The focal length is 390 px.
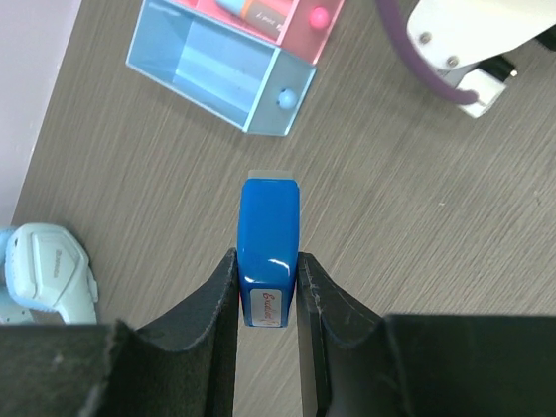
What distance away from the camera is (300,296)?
12.6 centimetres

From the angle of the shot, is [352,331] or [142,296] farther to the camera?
[142,296]

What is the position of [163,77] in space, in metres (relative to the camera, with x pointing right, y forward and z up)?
(-0.120, 0.409, 0.137)

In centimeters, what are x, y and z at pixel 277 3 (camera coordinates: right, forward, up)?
(-0.1, 38.7, 20.5)

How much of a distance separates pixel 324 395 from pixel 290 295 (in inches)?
2.22

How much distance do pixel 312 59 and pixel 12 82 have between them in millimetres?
420

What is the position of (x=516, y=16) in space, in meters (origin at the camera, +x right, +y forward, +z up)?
(0.121, 0.194, 0.097)

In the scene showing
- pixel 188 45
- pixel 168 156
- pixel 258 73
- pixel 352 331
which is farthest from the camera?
pixel 168 156

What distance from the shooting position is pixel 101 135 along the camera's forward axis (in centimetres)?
52.0

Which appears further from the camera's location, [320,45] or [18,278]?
[18,278]

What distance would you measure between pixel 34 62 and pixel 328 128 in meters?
0.429

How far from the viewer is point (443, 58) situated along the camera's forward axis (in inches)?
8.12

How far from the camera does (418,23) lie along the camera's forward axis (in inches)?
8.14

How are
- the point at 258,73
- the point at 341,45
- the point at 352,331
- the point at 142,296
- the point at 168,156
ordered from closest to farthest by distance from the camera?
the point at 352,331 < the point at 341,45 < the point at 258,73 < the point at 168,156 < the point at 142,296

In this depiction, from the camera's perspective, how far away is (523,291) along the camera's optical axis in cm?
31.0

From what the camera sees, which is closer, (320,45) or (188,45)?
(320,45)

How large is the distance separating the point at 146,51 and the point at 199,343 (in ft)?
1.344

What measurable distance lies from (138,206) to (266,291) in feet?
1.340

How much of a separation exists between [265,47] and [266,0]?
0.152ft

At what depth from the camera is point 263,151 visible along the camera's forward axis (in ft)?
1.347

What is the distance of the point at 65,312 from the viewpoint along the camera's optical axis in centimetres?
49.1

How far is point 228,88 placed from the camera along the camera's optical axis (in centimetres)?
42.1

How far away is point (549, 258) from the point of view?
301 mm
